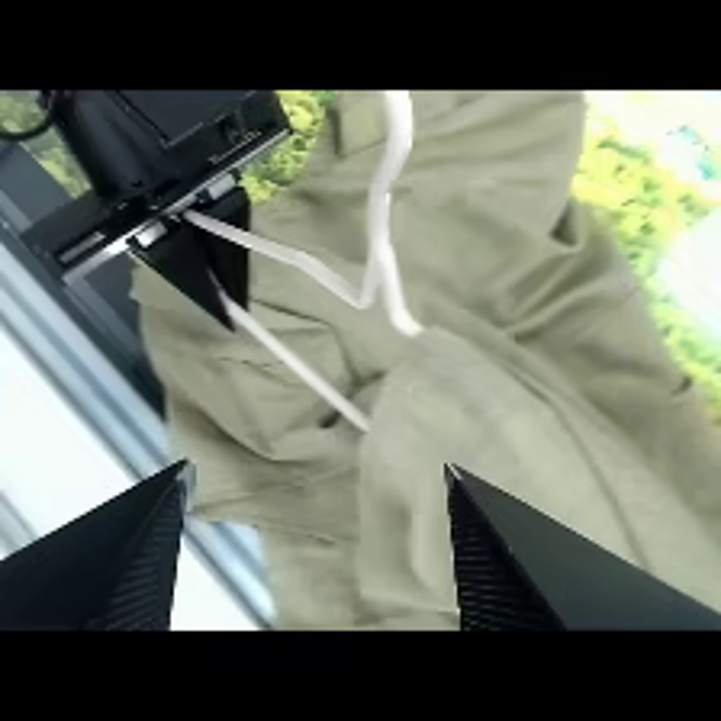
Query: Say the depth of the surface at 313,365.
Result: 50.3 cm
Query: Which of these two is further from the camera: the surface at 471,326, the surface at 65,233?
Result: the surface at 471,326
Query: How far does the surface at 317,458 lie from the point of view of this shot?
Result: 49.7 cm
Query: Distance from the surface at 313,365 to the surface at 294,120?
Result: 18.0 cm
